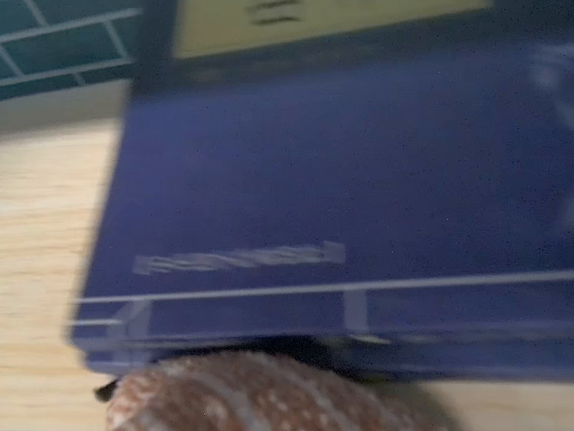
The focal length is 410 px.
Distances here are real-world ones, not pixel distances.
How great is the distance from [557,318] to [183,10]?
0.142m

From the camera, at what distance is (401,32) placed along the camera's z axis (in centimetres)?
12.9

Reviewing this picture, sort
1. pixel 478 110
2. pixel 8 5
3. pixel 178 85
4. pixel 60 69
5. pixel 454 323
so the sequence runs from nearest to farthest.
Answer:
1. pixel 454 323
2. pixel 478 110
3. pixel 178 85
4. pixel 8 5
5. pixel 60 69

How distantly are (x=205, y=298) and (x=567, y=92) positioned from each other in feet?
0.318

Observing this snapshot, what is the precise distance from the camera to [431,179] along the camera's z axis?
0.099 metres

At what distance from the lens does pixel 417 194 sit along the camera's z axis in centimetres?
9.8

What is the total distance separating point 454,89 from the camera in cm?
11.3

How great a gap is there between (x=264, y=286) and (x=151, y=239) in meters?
0.033

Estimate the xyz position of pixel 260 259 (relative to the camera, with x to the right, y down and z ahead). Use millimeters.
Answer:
(-6, 10, 93)

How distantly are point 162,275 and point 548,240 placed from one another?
8.4 cm

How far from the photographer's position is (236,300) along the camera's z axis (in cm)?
8.8

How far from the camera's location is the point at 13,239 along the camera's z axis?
0.155 m

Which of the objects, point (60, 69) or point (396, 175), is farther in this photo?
point (60, 69)

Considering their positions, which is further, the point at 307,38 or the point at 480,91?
the point at 307,38

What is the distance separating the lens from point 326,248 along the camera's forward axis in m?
0.093

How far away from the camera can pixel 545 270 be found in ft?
0.277

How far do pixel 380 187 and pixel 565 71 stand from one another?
5.4 cm

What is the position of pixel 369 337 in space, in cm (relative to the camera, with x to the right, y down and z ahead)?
(1.7, 2.4, 8.4)

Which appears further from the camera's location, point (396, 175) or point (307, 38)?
point (307, 38)

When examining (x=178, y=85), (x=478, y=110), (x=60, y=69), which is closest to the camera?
(x=478, y=110)

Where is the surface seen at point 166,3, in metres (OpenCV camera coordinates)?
(-0.044, -0.069, 0.157)

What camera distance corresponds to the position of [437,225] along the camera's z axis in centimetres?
9.3

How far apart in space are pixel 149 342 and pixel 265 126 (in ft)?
0.202
